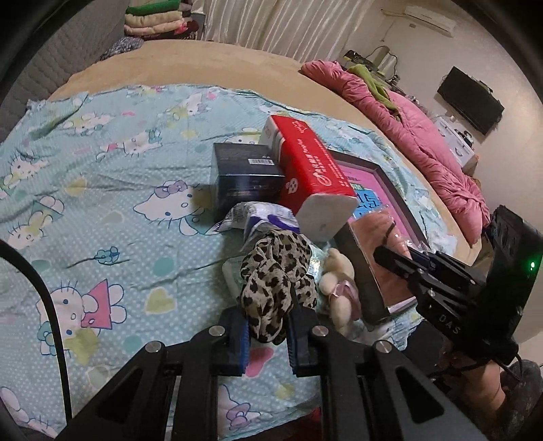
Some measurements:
**Question:** Find a leopard scarf and give the pixel. Return JSON.
**Answer:** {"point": [277, 277]}

**Question:** What's the camera's distance to the dark box at (244, 176), in centimeters? Return JSON.
**Answer:** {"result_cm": 20.5}

**Question:** Give a pixel on a cartoon sheet, and its distance along the optical axis in centimeters. Return JSON.
**Answer:** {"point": [101, 210], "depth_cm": 18.4}

